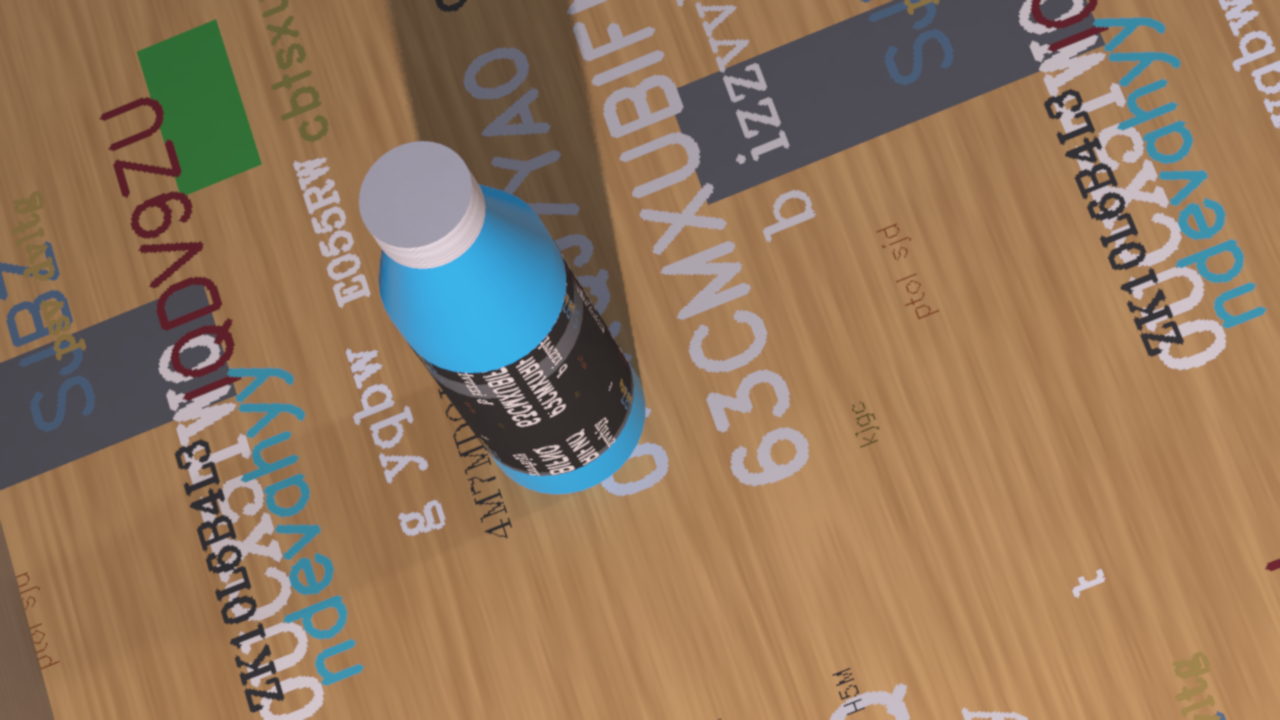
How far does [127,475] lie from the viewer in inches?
49.07

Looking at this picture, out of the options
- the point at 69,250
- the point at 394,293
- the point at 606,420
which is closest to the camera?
the point at 394,293

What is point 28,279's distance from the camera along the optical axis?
1.280 m

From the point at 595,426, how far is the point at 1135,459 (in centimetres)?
15.0

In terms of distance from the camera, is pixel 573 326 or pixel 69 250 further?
pixel 69 250

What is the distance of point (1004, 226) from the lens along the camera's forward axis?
121.1cm

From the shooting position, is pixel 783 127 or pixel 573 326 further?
pixel 783 127

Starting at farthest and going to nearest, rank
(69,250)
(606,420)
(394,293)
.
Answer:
(69,250) > (606,420) > (394,293)

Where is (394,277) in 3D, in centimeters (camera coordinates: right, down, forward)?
(-6.4, -2.2, 110.5)

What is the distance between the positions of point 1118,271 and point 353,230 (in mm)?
229

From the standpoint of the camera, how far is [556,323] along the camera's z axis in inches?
44.48

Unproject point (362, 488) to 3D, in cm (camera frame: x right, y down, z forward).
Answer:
(-8.0, 3.7, 122.7)

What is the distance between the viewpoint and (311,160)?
1.273 metres

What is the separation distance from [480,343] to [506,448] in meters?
0.075

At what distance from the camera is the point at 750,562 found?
3.902 ft

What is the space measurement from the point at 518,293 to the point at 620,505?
116mm

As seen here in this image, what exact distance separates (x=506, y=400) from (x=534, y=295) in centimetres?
4.4

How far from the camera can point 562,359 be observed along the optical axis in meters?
1.143

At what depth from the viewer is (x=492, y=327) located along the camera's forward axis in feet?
3.643

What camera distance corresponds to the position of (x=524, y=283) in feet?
3.640

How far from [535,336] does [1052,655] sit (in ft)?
0.553

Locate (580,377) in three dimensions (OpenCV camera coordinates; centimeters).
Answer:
(-1.6, 0.5, 115.8)

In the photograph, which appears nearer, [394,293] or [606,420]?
[394,293]
